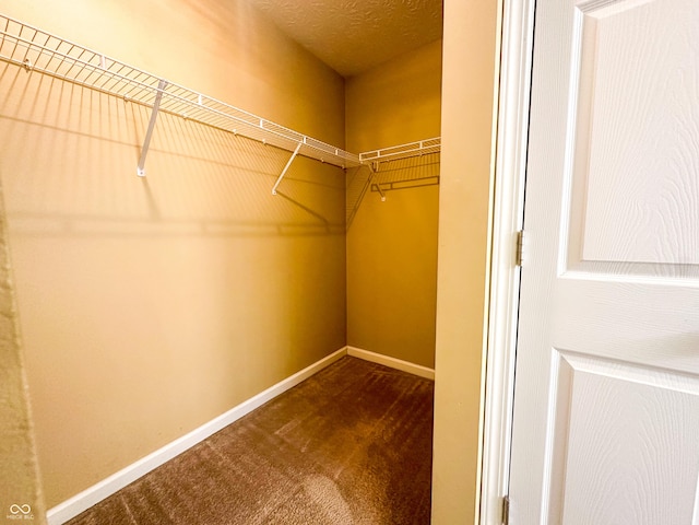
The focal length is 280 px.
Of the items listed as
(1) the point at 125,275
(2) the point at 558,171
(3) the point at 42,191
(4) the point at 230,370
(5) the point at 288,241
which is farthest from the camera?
(5) the point at 288,241

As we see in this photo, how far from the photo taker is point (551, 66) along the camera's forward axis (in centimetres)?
75

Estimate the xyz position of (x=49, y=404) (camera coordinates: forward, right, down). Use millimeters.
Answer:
(1117, -1204, 568)

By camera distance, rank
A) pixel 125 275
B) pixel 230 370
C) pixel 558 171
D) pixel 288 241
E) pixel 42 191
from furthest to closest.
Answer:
pixel 288 241 → pixel 230 370 → pixel 125 275 → pixel 42 191 → pixel 558 171

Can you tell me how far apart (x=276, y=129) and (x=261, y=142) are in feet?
0.45

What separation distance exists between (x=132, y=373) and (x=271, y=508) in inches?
35.1

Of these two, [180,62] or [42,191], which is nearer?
[42,191]

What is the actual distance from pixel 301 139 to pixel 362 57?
3.16 ft

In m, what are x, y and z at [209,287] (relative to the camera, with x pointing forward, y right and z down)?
(1.61, -0.81, 0.14)

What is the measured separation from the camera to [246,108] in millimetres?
1723

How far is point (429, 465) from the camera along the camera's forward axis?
1.45 metres

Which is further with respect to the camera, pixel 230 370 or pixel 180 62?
pixel 230 370

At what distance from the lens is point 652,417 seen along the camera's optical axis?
71 centimetres

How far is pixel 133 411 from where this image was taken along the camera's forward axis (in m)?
1.34

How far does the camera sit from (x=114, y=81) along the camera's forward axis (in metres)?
1.19

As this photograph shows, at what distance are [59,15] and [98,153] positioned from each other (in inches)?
19.6

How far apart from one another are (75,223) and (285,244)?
1.13 m

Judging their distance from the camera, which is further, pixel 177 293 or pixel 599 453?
pixel 177 293

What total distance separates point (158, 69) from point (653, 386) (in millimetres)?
2197

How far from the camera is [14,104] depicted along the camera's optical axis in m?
1.01

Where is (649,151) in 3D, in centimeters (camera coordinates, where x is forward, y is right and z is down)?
(68, 73, -27)

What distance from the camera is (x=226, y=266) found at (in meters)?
1.70

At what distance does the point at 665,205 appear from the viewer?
67 cm
